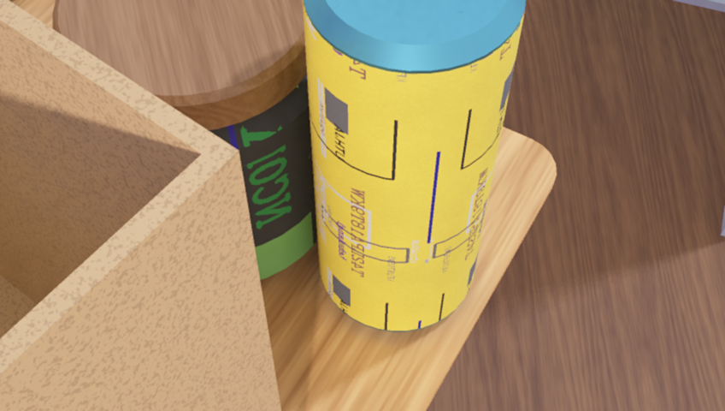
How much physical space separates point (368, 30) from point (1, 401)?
0.386 ft

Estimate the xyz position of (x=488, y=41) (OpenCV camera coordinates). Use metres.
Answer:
(0.028, -0.037, 0.220)

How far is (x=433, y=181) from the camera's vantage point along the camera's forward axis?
25.3 centimetres

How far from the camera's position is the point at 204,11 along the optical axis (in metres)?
0.27

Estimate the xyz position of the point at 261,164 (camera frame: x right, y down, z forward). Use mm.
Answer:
(-29, -12, 281)

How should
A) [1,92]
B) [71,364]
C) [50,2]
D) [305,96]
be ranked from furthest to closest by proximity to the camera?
[50,2]
[305,96]
[1,92]
[71,364]

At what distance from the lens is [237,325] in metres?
0.19

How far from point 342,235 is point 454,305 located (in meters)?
0.06

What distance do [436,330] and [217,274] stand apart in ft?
0.54

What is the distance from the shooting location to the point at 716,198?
1.27 meters

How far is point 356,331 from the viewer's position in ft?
1.07

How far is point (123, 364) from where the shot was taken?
160mm

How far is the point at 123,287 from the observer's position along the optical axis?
0.15 metres

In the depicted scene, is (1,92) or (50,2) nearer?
(1,92)

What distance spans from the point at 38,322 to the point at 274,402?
10.3cm

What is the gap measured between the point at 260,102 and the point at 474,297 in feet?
0.37

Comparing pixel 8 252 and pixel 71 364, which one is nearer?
pixel 71 364

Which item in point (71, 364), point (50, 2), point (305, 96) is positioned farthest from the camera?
point (50, 2)

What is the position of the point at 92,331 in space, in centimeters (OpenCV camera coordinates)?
(-4.0, 1.9, 14.7)

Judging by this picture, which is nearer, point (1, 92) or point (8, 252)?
point (1, 92)

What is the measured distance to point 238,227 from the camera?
0.552ft

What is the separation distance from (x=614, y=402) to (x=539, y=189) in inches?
32.08

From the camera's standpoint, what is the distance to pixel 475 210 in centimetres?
28.0
